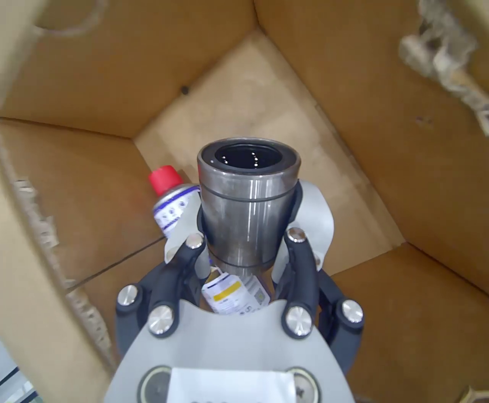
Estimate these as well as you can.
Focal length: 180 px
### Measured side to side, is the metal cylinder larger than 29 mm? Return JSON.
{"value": true}

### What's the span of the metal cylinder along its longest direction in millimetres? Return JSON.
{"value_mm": 80}

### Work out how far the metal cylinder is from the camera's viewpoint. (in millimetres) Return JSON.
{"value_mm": 84}

